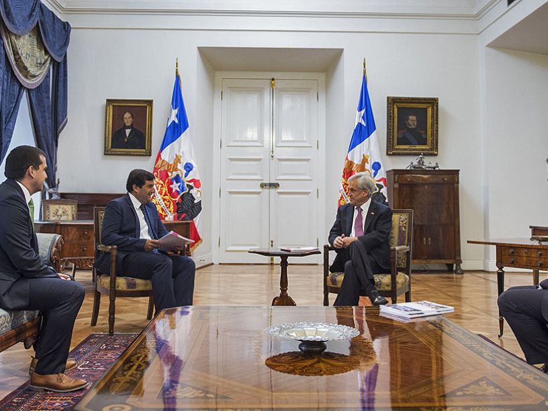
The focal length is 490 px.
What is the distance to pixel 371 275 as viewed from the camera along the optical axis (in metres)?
3.50

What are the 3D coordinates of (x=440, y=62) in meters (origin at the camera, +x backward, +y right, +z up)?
(-7.31, 2.48, 2.12)

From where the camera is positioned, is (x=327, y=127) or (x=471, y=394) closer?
(x=471, y=394)

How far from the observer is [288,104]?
8.25m

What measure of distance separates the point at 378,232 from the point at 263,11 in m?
4.77

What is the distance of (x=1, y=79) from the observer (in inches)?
207

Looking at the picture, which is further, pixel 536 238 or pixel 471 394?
pixel 536 238

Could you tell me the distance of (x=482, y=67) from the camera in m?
7.21

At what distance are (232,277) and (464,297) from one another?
2.93 metres

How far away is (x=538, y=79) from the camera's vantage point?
23.5 feet

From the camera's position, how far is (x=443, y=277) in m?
6.52

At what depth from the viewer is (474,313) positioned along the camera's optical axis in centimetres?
422

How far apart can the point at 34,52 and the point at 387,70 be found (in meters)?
4.74

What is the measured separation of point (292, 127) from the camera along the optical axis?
27.1 feet

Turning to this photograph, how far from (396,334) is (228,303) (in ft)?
9.44

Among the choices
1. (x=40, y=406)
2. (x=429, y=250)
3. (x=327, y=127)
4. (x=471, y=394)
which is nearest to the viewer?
(x=471, y=394)

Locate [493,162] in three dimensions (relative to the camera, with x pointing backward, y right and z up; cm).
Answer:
(-709, 317, 63)

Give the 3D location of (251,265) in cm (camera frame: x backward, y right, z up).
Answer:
(-797, -36, -97)

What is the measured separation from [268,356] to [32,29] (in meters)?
5.77

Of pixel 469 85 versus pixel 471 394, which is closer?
pixel 471 394

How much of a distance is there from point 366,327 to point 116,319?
2616mm

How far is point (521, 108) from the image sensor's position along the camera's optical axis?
715cm

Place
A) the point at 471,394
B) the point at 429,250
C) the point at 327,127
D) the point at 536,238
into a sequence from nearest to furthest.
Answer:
the point at 471,394, the point at 536,238, the point at 429,250, the point at 327,127
